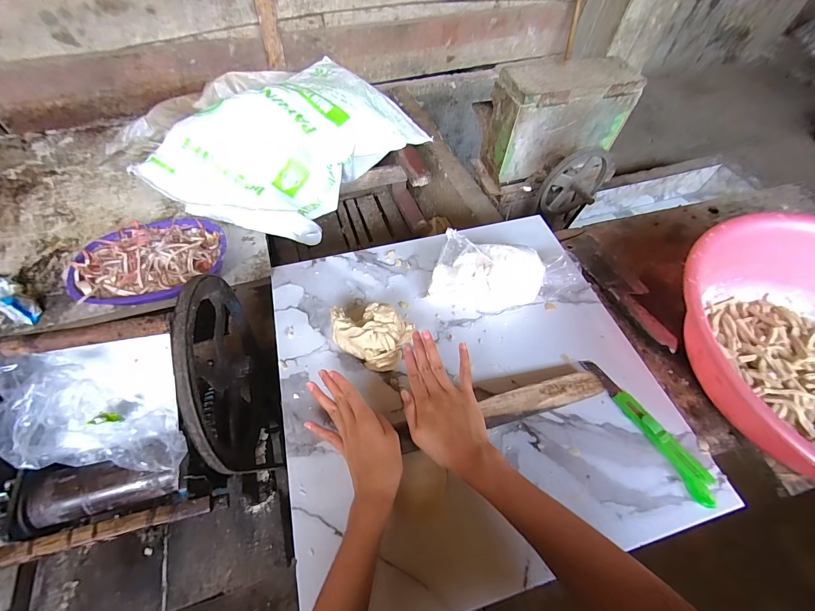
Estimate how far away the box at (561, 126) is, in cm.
93.1
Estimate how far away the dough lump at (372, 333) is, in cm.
48.7
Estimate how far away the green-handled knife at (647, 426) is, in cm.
44.2
